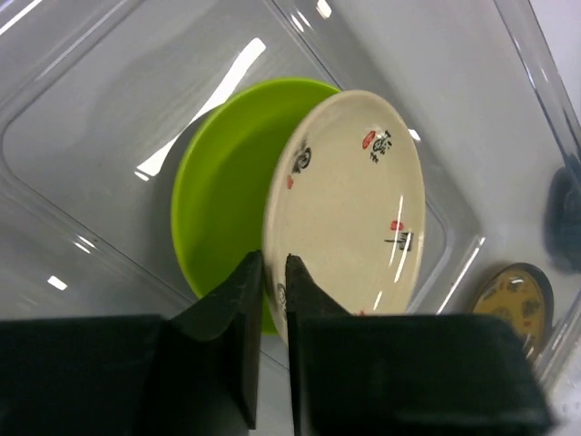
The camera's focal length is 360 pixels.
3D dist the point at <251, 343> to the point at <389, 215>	0.151 m
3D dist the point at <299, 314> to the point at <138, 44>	0.180 m
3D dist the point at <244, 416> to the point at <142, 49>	0.189 m
